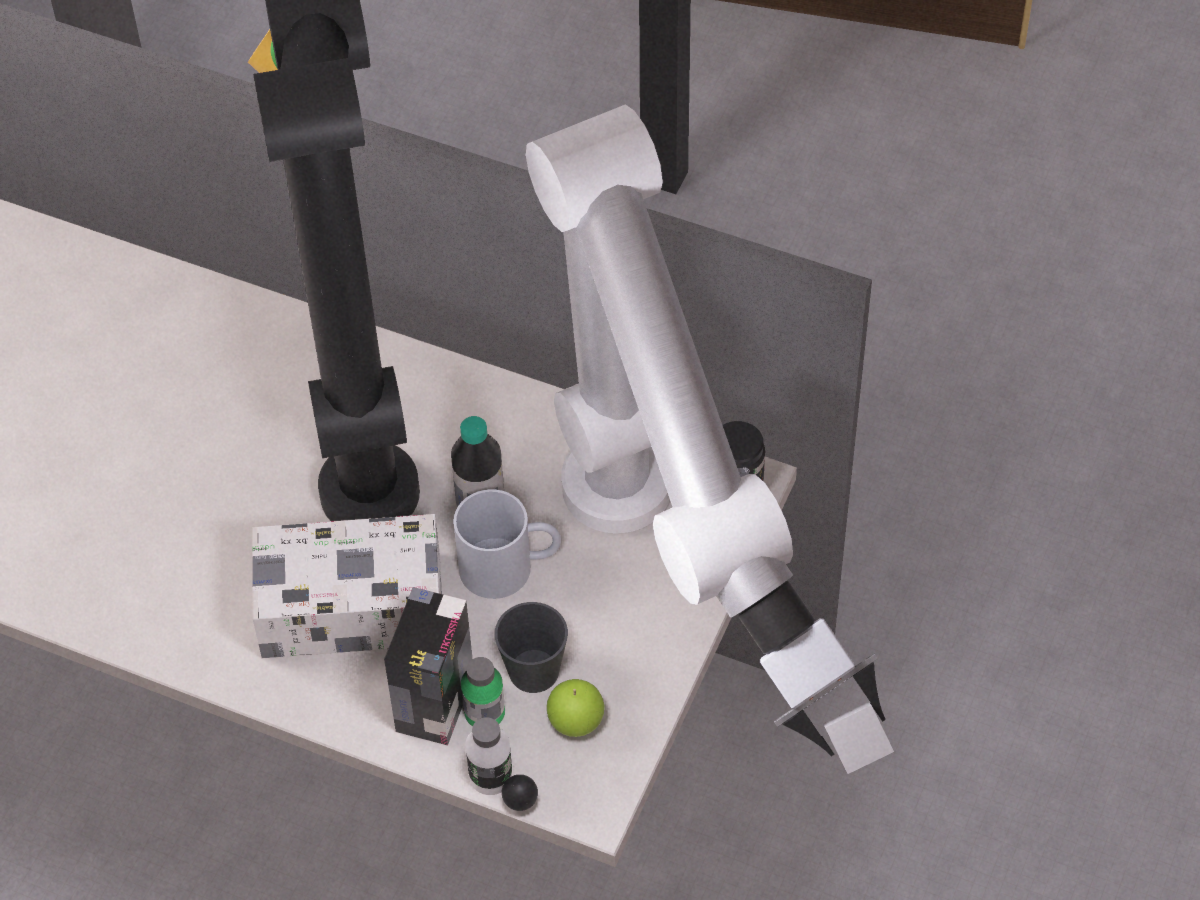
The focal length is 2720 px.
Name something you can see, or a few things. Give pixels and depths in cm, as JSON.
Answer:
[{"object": "box", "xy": [428, 665], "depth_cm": 289.2}]

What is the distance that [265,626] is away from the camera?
3032 millimetres

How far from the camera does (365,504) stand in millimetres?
3164

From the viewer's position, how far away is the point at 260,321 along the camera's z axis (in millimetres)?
3364

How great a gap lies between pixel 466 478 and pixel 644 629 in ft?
0.87

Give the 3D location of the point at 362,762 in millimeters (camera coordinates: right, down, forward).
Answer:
(-263, 346, 3017)

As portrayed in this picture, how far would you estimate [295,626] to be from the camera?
3.04 meters

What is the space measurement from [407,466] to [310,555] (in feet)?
0.63

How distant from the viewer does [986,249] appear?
14.712 feet

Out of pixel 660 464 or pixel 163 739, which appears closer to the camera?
pixel 660 464

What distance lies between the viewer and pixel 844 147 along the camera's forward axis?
15.145 ft

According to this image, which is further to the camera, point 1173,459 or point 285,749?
point 1173,459

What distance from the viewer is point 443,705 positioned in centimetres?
294.9

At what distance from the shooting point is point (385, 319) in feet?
12.16

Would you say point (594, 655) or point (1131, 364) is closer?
point (594, 655)

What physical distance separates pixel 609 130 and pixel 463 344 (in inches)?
37.66

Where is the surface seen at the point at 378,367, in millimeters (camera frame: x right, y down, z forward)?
(-244, -91, 3005)

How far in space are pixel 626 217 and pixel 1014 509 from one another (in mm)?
1599
